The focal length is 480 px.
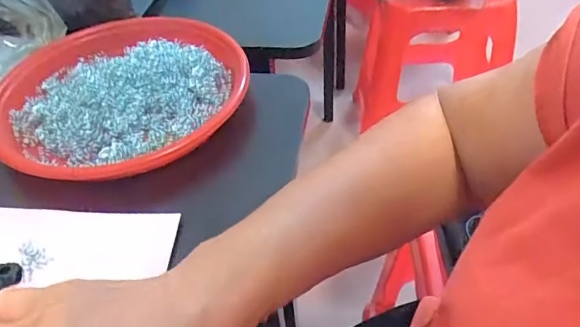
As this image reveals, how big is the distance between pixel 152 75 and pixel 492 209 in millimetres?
315

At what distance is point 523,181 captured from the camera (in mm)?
259

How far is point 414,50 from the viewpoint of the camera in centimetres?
146.8

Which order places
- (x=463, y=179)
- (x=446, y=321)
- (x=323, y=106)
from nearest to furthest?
(x=446, y=321) → (x=463, y=179) → (x=323, y=106)

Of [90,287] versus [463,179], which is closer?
[90,287]

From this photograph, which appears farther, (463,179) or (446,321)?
(463,179)

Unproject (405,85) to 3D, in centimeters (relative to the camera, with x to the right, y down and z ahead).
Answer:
(38.4, -25.8, 159.2)

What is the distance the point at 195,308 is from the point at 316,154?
4.260 feet

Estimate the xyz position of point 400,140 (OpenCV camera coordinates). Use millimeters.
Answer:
(74, -15, 321)

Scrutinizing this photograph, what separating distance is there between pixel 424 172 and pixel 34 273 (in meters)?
0.278

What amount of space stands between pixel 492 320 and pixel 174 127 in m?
0.294

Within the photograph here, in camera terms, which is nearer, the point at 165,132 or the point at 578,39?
the point at 578,39

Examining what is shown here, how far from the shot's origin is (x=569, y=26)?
26.0 cm

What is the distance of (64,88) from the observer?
1.474 feet

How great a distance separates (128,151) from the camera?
0.398 m

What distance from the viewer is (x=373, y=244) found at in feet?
1.032

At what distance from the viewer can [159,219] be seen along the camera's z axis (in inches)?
14.01

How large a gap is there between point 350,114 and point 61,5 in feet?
3.212

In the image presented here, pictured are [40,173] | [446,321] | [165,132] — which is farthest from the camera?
[165,132]

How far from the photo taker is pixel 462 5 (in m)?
1.144

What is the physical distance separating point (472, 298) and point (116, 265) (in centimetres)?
24.1

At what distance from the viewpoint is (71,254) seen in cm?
34.3

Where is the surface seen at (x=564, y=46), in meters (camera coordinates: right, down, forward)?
(0.144, -0.061, 0.253)
